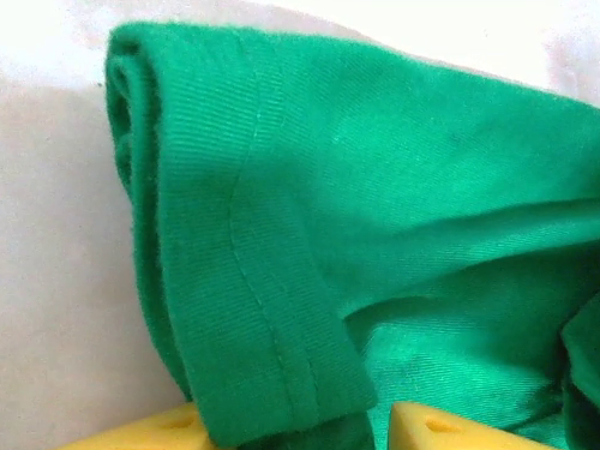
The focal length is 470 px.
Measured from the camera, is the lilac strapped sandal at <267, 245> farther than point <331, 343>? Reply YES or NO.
no lilac strapped sandal visible
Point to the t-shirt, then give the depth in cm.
<411, 199>, 11.0 centimetres
